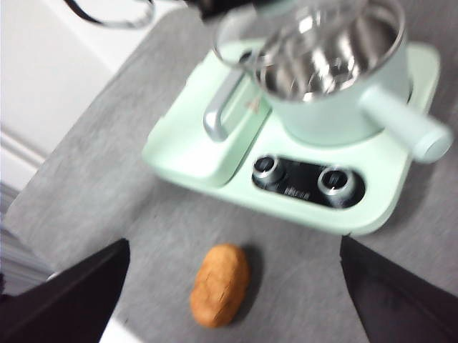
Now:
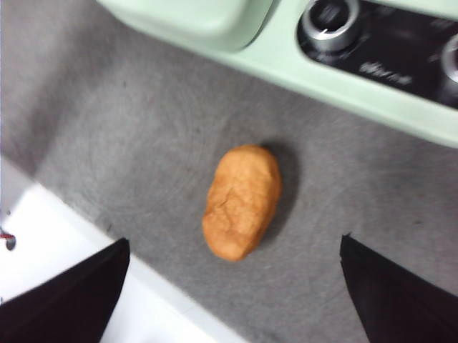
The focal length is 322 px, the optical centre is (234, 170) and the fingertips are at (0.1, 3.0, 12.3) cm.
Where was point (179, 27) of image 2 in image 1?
[189, 174]
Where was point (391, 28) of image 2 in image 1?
[299, 171]
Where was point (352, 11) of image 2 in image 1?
[275, 161]
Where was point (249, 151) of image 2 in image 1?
[224, 246]
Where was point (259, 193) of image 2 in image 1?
[229, 271]
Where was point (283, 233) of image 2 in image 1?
[251, 312]
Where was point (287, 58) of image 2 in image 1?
[247, 189]
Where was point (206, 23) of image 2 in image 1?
[203, 170]
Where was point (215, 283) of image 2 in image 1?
out of view
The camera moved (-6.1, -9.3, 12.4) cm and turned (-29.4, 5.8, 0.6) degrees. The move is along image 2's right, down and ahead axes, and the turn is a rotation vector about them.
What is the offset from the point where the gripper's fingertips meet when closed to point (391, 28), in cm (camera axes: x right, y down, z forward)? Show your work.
Match in image 1: (299, 171)
Lens distortion: small
With the camera's turn undone = (299, 171) rotated by (29.4, -5.8, -0.6) degrees = (271, -9)
Disparity in x = 271 − 391 = -120 px
Pixels from centre = 271 − 234 = 37 px
Depth = (focal length × move right − pixels from centre × move ahead) / disparity = (322 × (-6.1) − 37 × 12.4) / (-120) = (-1964.2 − 458.8) / (-120) = -2423 / (-120) = 20.2 cm
Right of the camera = (x − centre x) × depth / focal length = (391 − 234) × 20.2 / 322 = 9.8 cm
Down from the camera = (y − centre y) × depth / focal length = (28 − 170) × 20.2 / 322 = -8.9 cm
From the fingertips = (right, down, depth) − fingertips = (9.8, -8.9, 20.2) − (0.1, 3.0, 12.3) = (9.7, -11.9, 7.9) cm
Is that point where the fingertips would close? no
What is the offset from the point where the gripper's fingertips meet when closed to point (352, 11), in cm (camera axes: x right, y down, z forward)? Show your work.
Match in image 1: (275, 161)
Lens distortion: small
With the camera's turn undone = (275, 161) rotated by (29.4, -5.8, -0.6) degrees = (244, -23)
Disparity in x = 244 − 352 = -108 px
Pixels from centre = 244 − 234 = 10 px
Depth = (focal length × move right − pixels from centre × move ahead) / disparity = (322 × (-6.1) − 10 × 12.4) / (-108) = (-1964.2 − 124) / (-108) = -2088.2 / (-108) = 19.3 cm
Right of the camera = (x − centre x) × depth / focal length = (352 − 234) × 19.3 / 322 = 7.1 cm
Down from the camera = (y − centre y) × depth / focal length = (11 − 170) × 19.3 / 322 = -9.5 cm
From the fingertips = (right, down, depth) − fingertips = (7.1, -9.5, 19.3) − (0.1, 3.0, 12.3) = (7.0, -12.5, 7.0) cm
Is that point where the fingertips would close? no
